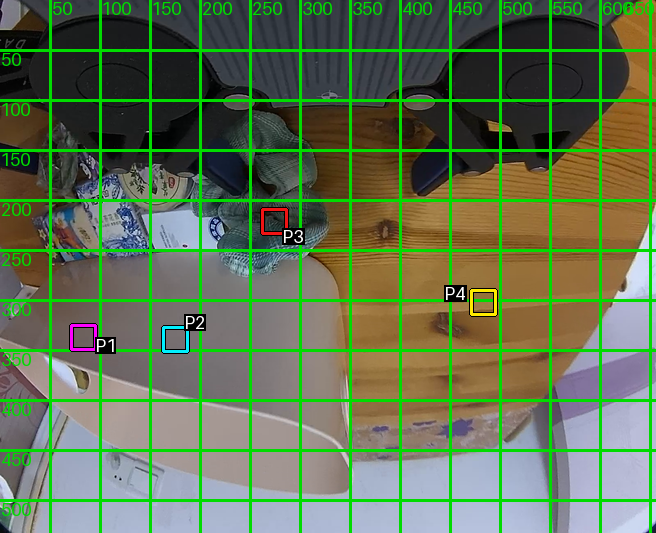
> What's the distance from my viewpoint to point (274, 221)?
It's roughly 0.140 metres from the lens.
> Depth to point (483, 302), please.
Somewhere near 0.220 metres.
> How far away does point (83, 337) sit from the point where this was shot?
0.119 metres from the camera.
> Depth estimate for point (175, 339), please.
0.123 metres.
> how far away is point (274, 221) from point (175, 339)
About 0.072 metres.
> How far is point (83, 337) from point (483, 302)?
Roughly 0.271 metres in a straight line.
